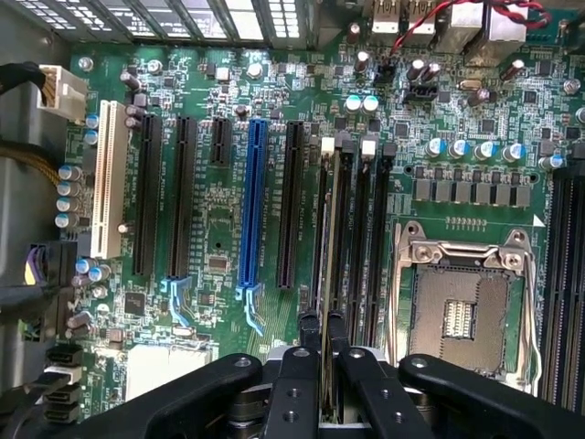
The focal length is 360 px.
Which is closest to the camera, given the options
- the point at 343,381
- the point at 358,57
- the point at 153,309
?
the point at 343,381

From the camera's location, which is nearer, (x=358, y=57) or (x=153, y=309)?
(x=358, y=57)

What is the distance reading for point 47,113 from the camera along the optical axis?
20.2 centimetres

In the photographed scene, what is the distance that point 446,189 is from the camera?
0.190 metres

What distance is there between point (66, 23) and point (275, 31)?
0.111 m

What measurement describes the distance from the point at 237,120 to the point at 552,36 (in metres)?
0.174

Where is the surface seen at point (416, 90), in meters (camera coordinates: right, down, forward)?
(0.065, -0.070, 0.187)

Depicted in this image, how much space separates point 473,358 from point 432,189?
94 millimetres

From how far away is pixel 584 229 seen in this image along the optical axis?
0.612 ft

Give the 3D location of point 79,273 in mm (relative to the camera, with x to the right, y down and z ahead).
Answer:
(-123, 29, 207)

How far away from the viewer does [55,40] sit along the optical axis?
0.202 meters

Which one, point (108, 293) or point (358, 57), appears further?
point (108, 293)

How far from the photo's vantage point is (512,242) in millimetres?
192

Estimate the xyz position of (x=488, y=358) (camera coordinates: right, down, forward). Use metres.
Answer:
(0.106, 0.072, 0.192)

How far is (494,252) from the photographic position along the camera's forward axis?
191mm

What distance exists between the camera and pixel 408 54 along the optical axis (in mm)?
195

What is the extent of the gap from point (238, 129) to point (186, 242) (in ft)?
0.230

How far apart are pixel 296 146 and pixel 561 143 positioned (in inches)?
5.58

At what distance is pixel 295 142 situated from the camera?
7.57 inches

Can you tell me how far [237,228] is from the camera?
0.669ft

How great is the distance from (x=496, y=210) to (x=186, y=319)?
0.183 meters

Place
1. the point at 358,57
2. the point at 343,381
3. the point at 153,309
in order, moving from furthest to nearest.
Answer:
the point at 153,309, the point at 358,57, the point at 343,381
